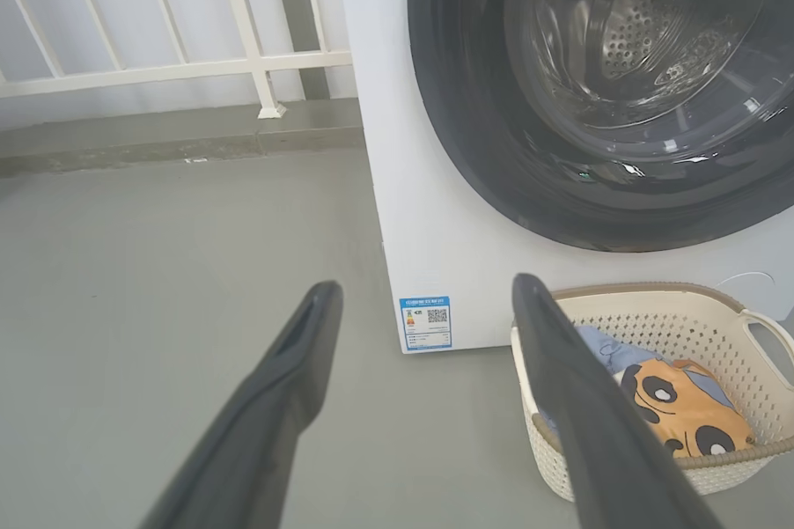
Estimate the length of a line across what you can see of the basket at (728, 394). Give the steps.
True size ~ 21.9 cm
Endpoints: (646, 283), (775, 456)
Apparent size = sqrt((775 - 646)**2 + (456 - 283)**2) = 216 px
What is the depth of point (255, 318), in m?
0.717
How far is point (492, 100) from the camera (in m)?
0.396
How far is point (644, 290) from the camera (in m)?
0.550
